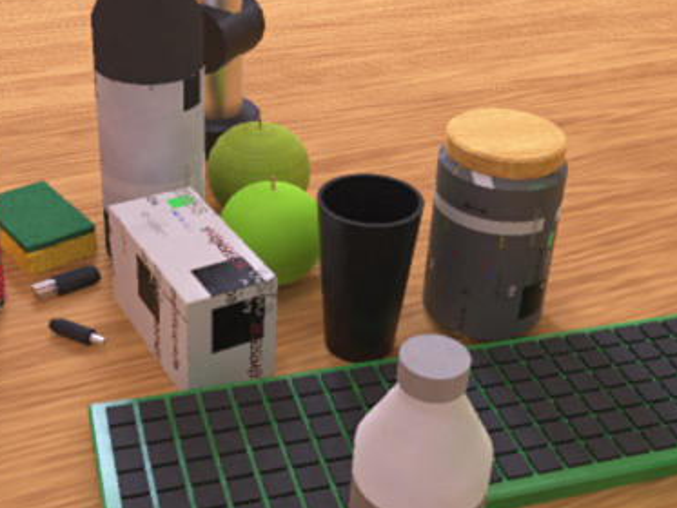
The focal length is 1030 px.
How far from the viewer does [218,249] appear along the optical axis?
654 mm

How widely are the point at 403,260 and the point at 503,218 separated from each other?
2.76 inches

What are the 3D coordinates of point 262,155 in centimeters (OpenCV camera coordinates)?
(-5.9, -7.6, 78.6)

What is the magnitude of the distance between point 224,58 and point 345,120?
0.182m

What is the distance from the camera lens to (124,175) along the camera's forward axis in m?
0.724

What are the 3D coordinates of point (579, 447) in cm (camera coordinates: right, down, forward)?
(14.0, 11.2, 60.6)

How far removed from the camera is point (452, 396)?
43.0 cm

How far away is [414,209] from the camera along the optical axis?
65.8 centimetres

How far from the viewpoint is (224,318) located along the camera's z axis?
62.5 cm

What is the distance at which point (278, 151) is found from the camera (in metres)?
0.791

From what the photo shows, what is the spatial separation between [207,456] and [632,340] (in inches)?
11.77

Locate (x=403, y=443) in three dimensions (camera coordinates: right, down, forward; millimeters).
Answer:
(27, 79, 437)

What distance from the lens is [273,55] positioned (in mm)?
1139

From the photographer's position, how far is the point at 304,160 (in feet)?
2.649

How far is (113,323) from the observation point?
27.90 inches
